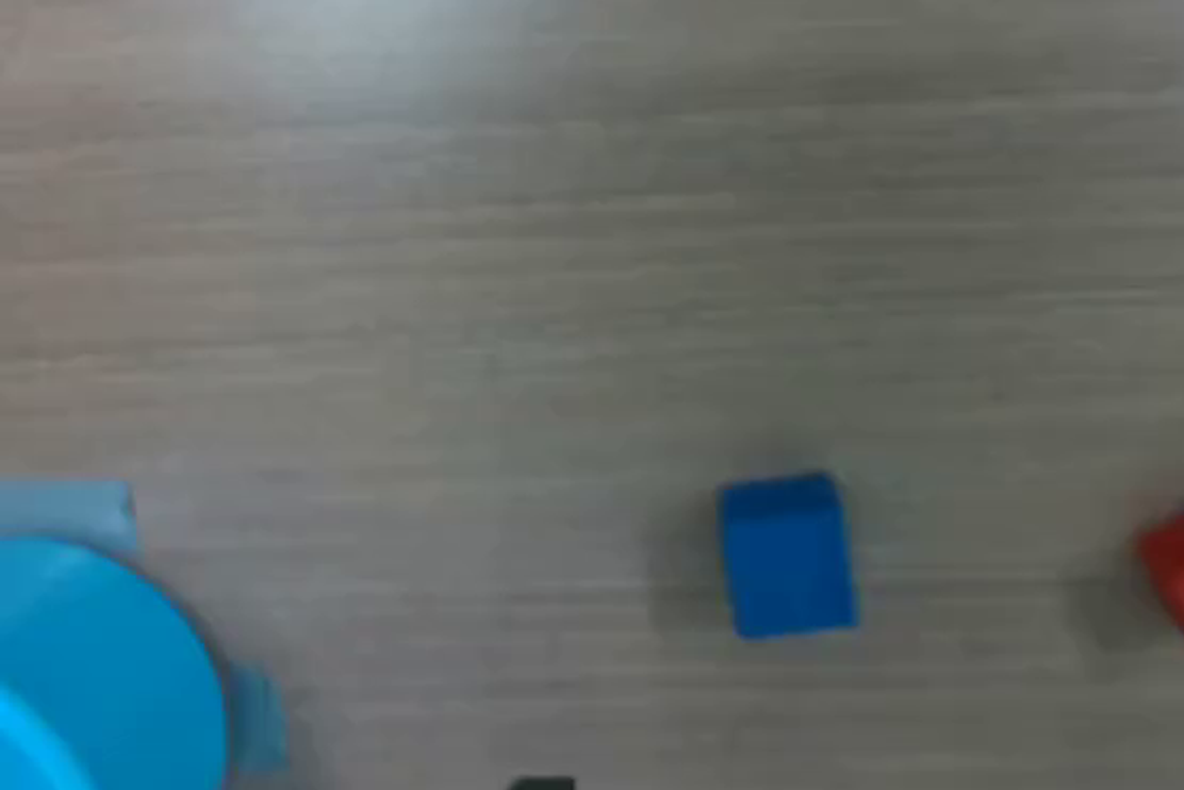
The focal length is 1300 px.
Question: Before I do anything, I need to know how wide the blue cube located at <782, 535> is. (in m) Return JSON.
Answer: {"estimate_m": 0.024}

